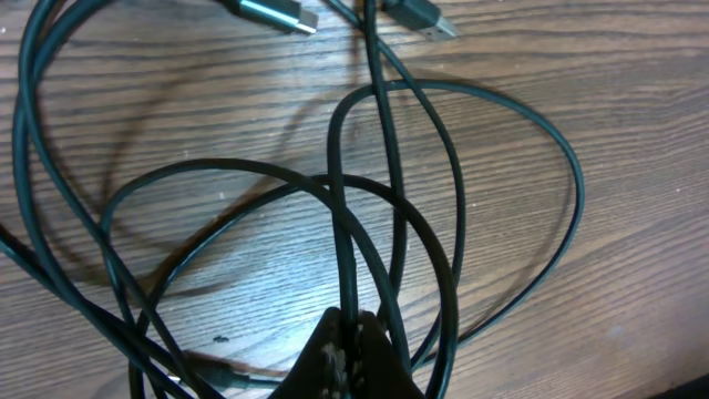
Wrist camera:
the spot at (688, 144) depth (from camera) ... 22.5 cm
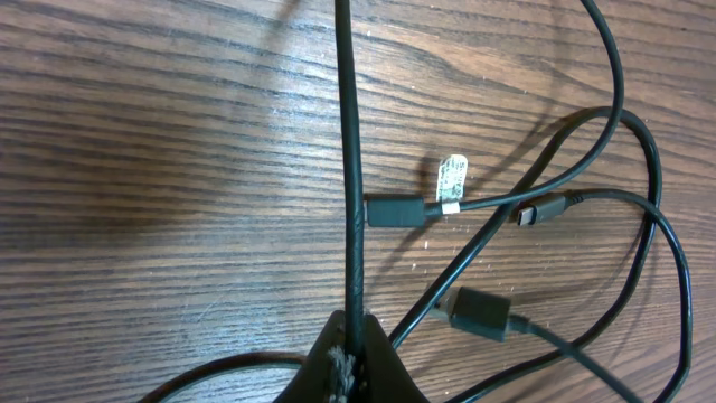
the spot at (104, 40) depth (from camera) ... 10.3 cm
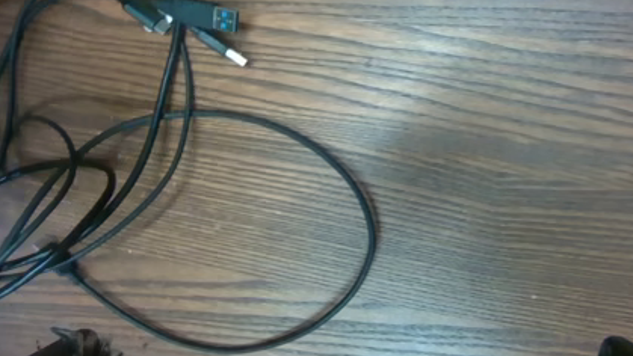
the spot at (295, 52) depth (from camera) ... 28.2 cm
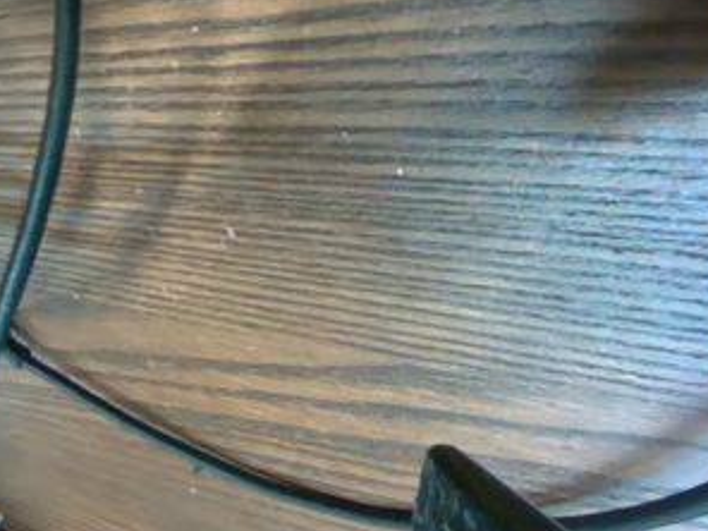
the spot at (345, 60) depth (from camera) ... 11.7 cm
